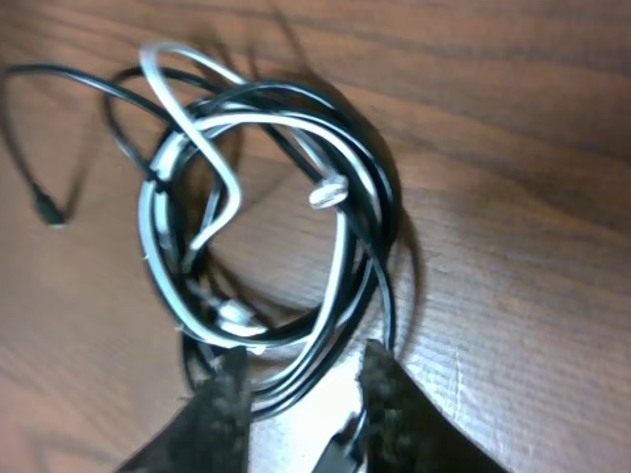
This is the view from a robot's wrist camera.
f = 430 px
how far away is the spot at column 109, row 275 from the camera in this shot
Looking through the camera, the spot at column 109, row 275 is about 23.5 centimetres away.

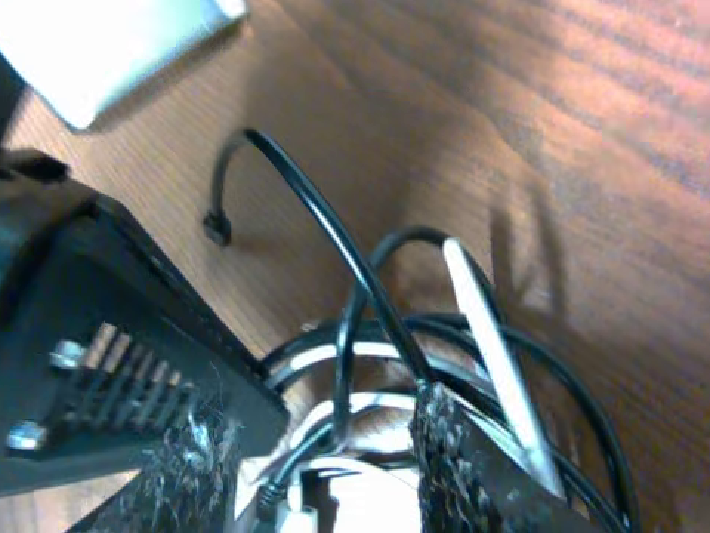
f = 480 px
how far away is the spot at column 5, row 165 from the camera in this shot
Looking through the camera, the spot at column 5, row 165 is about 11.0 centimetres away.

